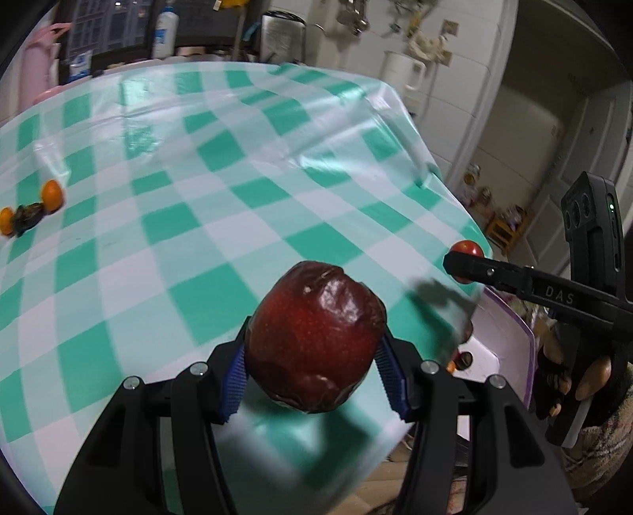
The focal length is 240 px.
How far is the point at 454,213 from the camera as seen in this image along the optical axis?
33.1 centimetres

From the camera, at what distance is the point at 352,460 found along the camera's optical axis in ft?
0.333

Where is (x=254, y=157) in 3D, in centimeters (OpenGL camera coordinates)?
(-8.7, 14.8, -32.1)

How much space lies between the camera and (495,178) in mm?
2072

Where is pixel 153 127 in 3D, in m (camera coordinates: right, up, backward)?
(-0.270, 0.222, -0.296)

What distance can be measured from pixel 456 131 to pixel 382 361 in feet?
4.369

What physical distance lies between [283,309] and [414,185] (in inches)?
14.16

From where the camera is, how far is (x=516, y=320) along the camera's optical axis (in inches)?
14.98

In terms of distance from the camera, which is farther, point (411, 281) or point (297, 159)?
point (297, 159)

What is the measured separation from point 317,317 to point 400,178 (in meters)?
0.348

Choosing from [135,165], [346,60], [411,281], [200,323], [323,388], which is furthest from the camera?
[346,60]

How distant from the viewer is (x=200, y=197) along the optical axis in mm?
251

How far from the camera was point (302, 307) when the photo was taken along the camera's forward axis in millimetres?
85

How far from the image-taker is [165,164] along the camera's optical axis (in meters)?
0.295

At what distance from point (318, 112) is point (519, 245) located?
2.268 meters

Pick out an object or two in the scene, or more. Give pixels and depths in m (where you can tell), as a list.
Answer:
- wrinkled dark red apple (315, 336): 0.081 m
- tomato (469, 250): 0.162 m
- dark shrivelled fruit (27, 217)
- green-and-white checked table (198, 198): 0.248 m

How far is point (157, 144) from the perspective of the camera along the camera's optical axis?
0.990 feet

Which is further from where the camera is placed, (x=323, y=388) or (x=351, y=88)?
(x=351, y=88)
